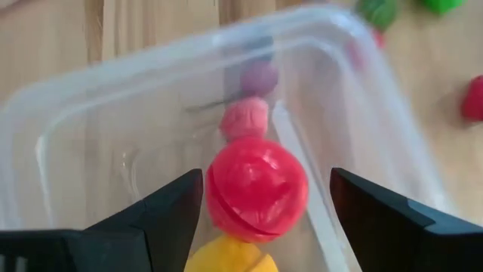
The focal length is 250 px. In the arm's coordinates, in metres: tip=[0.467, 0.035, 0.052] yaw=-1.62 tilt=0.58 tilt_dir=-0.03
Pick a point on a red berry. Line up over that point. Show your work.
Red berry: pixel (469, 105)
Spot straight below the gripper: (262, 183)
Error right in the picture ~ 0.145 m
Error up in the picture ~ 0.054 m
Picture right, in the arm's axes = (cos(yaw), sin(yaw)) = (cos(-1.62), sin(-1.62)) = (-0.049, -0.999)
Picture up, in the arm's axes = (-sin(yaw), cos(yaw)) = (0.999, -0.049)
Move = error right * picture right + error up * picture up = 0.145 * (-0.049, -0.999) + 0.054 * (0.999, -0.049) = (0.047, -0.148) m
Target = tip + move = (0.467, 0.035) + (0.047, -0.148) = (0.514, -0.113) m
Length of the move = sqrt(0.047**2 + (-0.148)**2) = 0.155 m
Already lined up (within 0.02 m)? 0.155 >= 0.02, so no
